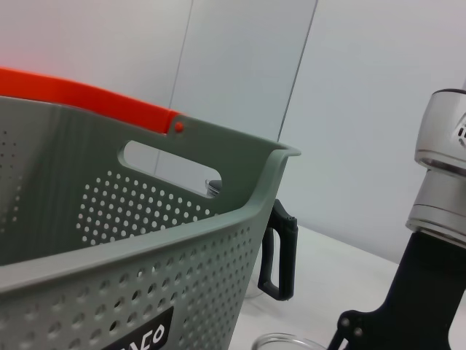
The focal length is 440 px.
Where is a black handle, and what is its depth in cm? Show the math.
Location: (282, 222)
Edge pixels: (275, 298), (281, 204)
Size in pixels = √((281 - 275)² + (298 - 204)²) = 94 px
True size ≈ 10.4 cm
Depth = focal length · true size / size in pixels = 440 · 10.4 / 94 = 48.7 cm
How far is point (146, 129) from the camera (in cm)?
40.9
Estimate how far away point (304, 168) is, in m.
0.922
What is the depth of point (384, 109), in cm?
84.1
